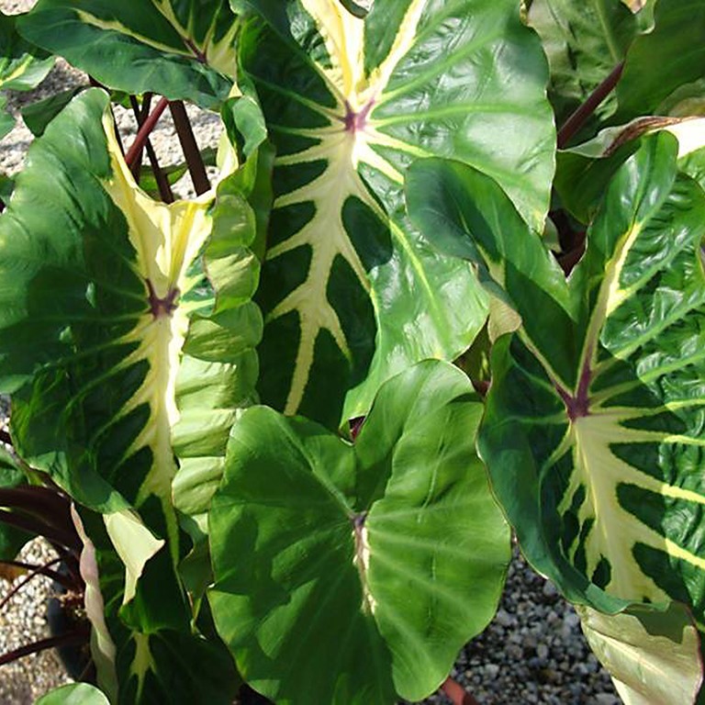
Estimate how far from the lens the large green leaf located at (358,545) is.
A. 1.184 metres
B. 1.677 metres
A.
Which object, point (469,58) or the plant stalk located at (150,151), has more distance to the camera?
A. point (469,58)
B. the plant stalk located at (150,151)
B.
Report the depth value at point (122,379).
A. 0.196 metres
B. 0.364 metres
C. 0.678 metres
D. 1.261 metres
D.
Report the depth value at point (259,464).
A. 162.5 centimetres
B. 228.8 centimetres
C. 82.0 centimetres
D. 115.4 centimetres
D.
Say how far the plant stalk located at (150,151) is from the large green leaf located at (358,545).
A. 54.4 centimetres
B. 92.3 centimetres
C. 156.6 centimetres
A.
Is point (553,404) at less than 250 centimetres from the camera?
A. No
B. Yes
B.
